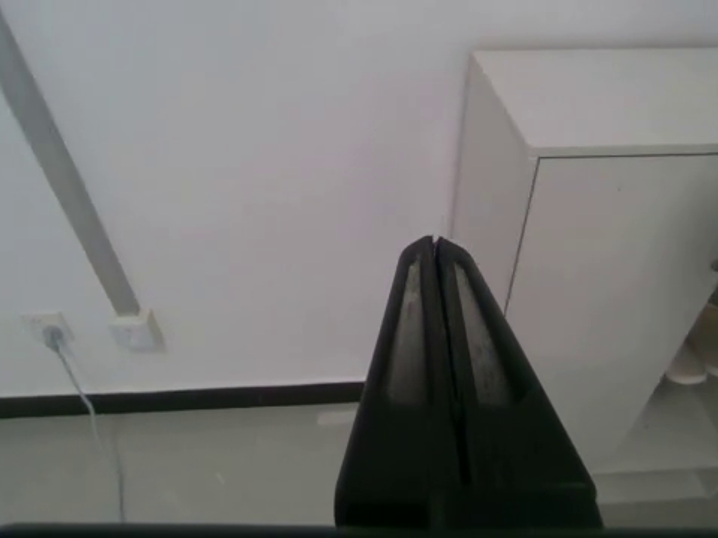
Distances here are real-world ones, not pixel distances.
From the point at (264, 465) to the point at (68, 178) it is 27 inches.
From where the picture was taken, the point at (100, 336) is about 40 inches away.
The camera is separated from the point at (264, 465) by 42 inches.
The point at (68, 178) sits 30 inches from the camera.
